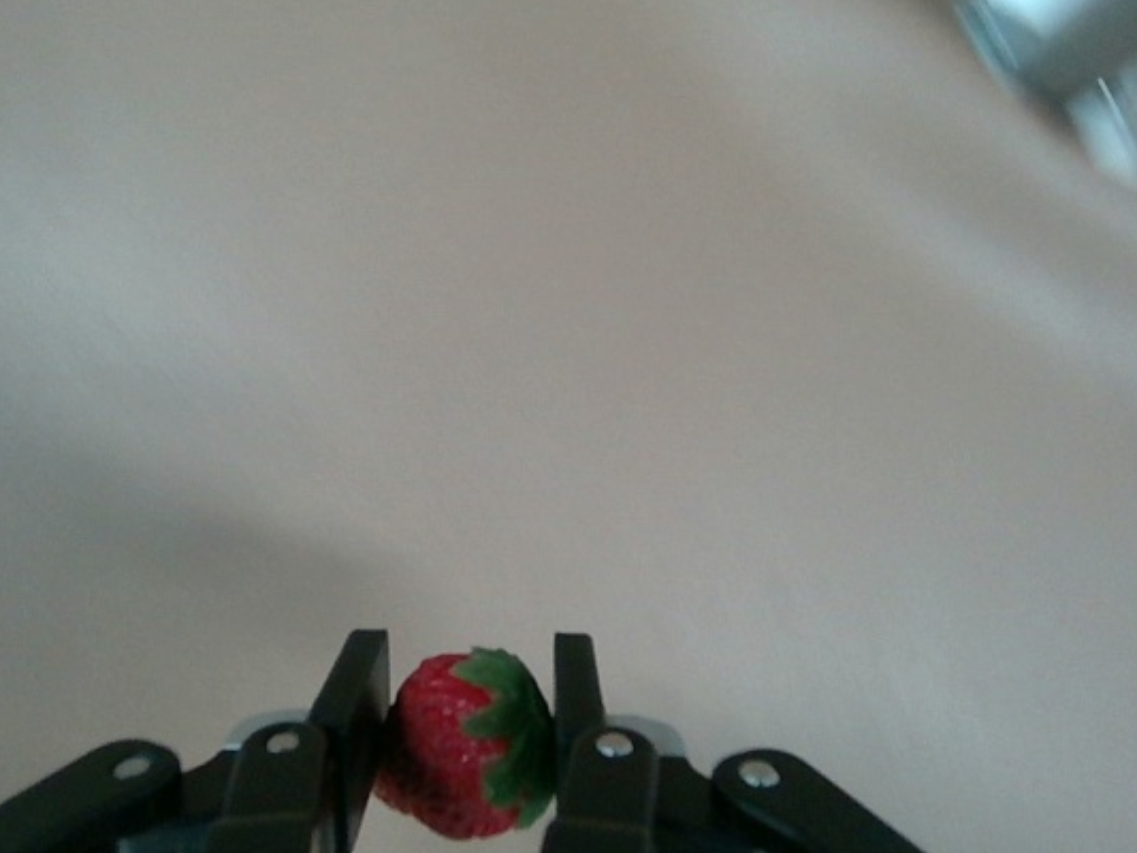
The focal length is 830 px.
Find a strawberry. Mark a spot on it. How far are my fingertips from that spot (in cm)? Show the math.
Where the fingertips would meet: pixel (469, 711), depth ~ 16.4 cm
Strawberry: pixel (468, 747), depth ~ 13.0 cm
Ahead = object depth - fingertip depth = 13.0 - 16.4 = -3.4 cm
Right of the fingertips ~ 0.2 cm
Down from the fingertips ~ -0.7 cm
Distance = sqrt(ahead**2 + right**2 + down**2) = sqrt((-3.4)**2 + 0.2**2 + (-0.7)**2) = 3.5 cm
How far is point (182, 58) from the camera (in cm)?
29.1
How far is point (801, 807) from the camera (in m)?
0.103
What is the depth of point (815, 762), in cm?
27.0
